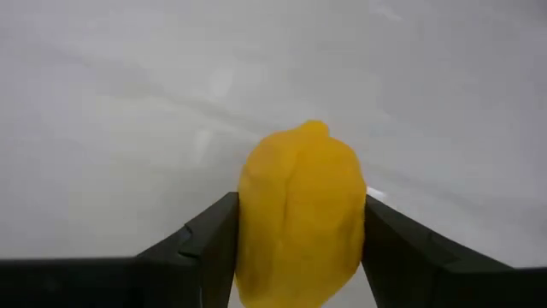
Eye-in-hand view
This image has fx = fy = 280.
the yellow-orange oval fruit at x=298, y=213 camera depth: 8.4cm.
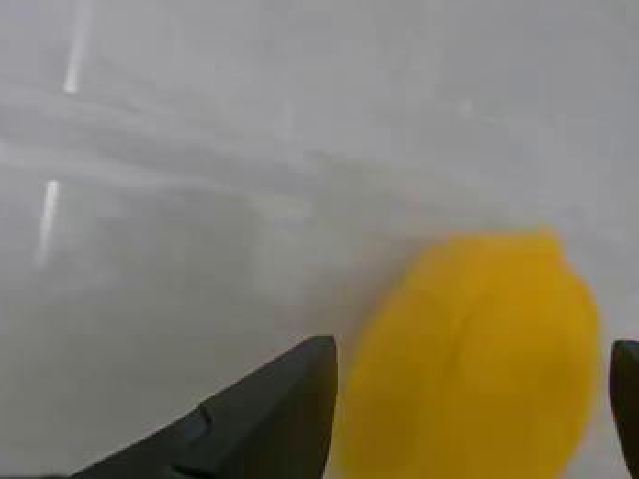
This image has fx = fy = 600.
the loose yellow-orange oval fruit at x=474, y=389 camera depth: 11.3cm.
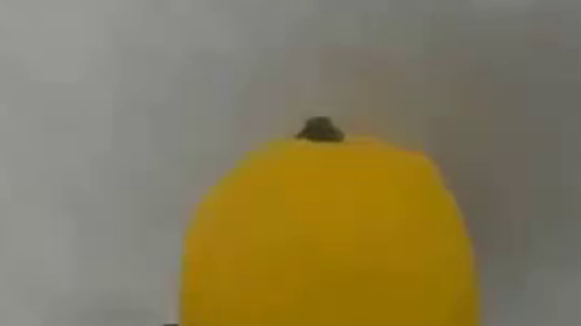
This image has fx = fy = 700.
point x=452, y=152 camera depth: 13.1cm.
